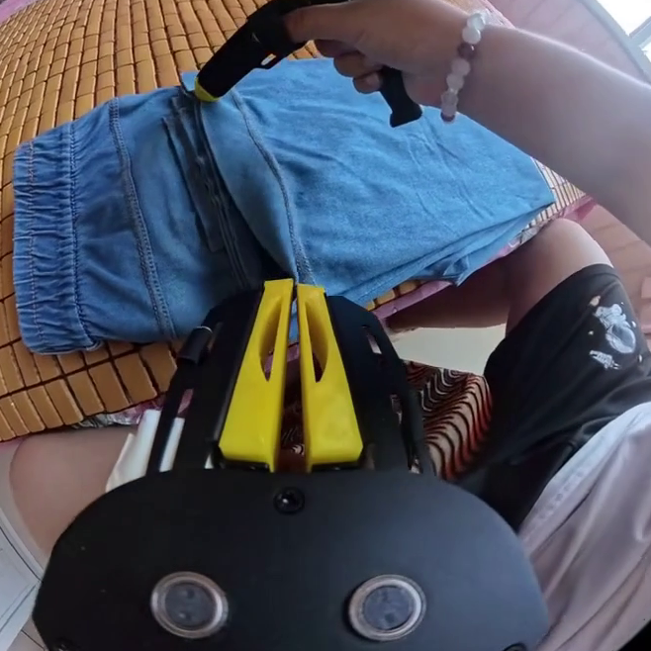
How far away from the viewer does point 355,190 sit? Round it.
22 centimeters
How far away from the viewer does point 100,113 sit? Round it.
13 centimeters
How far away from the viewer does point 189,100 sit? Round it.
17 centimeters
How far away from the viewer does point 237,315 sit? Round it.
10 centimeters
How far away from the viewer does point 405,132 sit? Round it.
24 centimeters
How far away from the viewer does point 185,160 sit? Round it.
17 centimeters
